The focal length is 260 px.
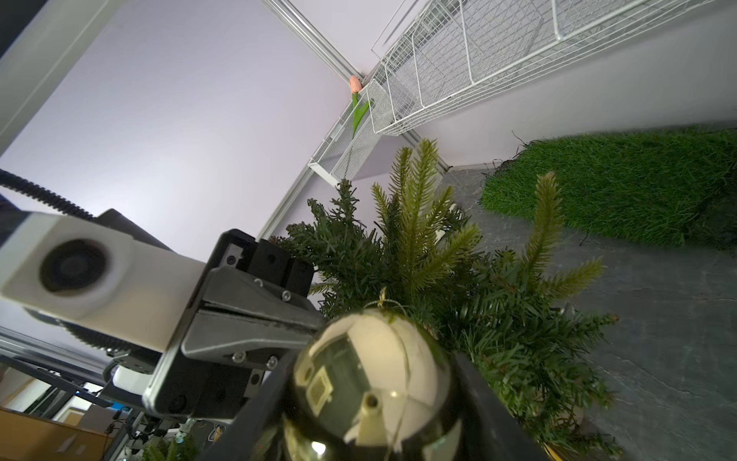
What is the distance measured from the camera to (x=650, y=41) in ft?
1.017

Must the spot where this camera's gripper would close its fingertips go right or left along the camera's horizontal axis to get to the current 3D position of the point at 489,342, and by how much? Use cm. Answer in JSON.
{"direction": "right", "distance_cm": 8.6}

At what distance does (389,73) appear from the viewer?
0.631m

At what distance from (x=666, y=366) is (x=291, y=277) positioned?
406mm

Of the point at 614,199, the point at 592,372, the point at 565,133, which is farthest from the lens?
the point at 565,133

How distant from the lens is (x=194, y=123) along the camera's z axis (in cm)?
69.3

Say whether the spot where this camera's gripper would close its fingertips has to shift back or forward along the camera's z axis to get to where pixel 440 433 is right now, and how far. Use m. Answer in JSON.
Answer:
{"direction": "back", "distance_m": 0.025}

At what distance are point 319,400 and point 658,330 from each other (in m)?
0.422

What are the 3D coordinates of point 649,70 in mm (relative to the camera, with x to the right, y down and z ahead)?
(362, -185, 333)

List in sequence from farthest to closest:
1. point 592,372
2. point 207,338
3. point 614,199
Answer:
point 614,199, point 592,372, point 207,338

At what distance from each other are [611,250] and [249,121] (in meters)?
0.844

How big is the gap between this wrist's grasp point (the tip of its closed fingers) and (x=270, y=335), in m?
0.059

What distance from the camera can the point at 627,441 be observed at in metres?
0.275

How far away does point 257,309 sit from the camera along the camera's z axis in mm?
134

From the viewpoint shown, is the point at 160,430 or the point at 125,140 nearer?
the point at 160,430

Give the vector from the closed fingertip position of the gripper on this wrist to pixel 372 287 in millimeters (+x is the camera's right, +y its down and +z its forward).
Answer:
(1, -2, 116)

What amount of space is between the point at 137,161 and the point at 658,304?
3.401ft

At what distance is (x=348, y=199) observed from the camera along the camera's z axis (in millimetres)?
206

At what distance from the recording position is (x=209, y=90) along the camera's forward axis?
69.8 centimetres

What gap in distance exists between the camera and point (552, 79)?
42.3 centimetres

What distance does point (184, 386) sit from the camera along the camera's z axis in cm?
12.1

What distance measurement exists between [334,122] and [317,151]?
111 millimetres

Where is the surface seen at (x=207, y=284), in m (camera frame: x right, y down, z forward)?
(-0.090, 0.031, 0.142)

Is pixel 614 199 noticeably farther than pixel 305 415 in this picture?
Yes

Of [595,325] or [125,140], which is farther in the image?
[125,140]

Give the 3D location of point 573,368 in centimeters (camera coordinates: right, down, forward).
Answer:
(12.9, 8.6, 16.5)

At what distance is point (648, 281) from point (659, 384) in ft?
0.374
